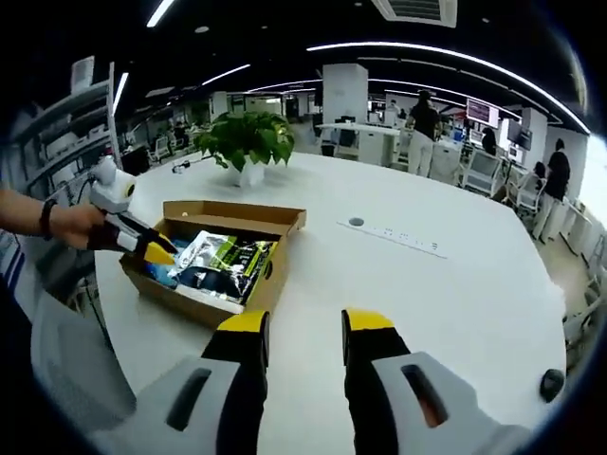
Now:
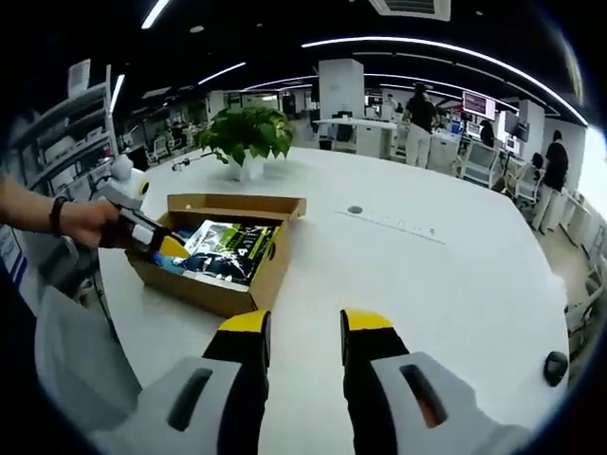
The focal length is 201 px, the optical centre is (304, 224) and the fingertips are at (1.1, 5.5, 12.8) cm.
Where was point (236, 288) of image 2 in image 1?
[231, 308]
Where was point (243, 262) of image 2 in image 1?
[238, 279]
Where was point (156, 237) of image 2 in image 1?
[140, 244]
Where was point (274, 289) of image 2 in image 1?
[271, 306]
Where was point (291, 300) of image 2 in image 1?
[289, 315]
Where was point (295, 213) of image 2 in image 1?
[294, 227]
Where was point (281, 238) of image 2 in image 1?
[278, 253]
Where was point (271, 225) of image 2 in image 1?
[269, 239]
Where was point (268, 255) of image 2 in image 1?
[265, 274]
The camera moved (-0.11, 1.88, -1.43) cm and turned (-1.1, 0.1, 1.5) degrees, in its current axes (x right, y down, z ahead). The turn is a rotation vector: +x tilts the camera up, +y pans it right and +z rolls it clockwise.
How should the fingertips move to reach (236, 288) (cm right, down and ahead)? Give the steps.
In image 1: (231, 308)
Lens distortion: too large to triangulate
Depth by eye ≈ 24.1 cm
Right of the camera ≈ -8.8 cm
Down from the camera ≈ 8.4 cm
Offset = (right, down, depth) - fingertips = (-8.8, 8.4, 24.1) - (1.1, 5.5, 12.8) = (-9.9, 2.9, 11.3) cm
Between the fingers? no
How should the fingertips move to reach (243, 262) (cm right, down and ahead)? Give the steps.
In image 1: (238, 279)
Lens distortion: too large to triangulate
Depth by eye ≈ 27.5 cm
Right of the camera ≈ -8.8 cm
Down from the camera ≈ 5.6 cm
Offset = (right, down, depth) - fingertips = (-8.8, 5.6, 27.5) - (1.1, 5.5, 12.8) = (-9.9, 0.1, 14.7) cm
Between the fingers? no
